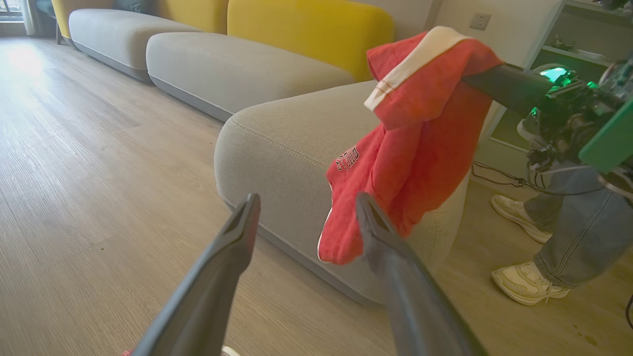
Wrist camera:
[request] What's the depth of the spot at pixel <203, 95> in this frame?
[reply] approx. 1198 mm
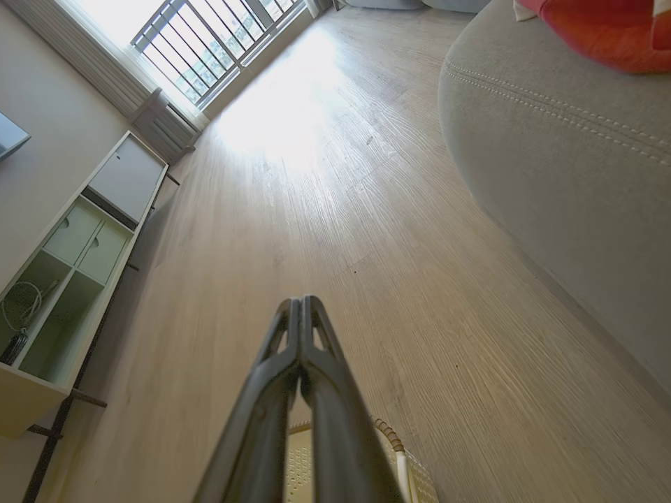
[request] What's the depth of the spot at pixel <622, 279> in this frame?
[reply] approx. 266 mm
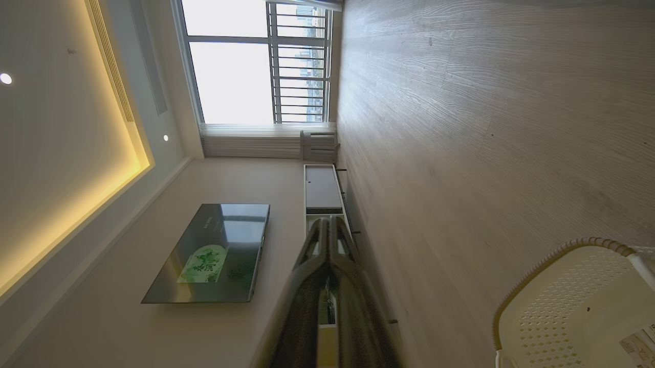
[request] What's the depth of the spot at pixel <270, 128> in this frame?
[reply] approx. 3918 mm
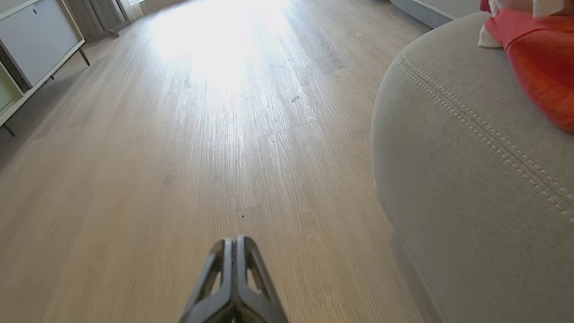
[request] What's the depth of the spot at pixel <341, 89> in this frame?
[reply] approx. 1145 mm
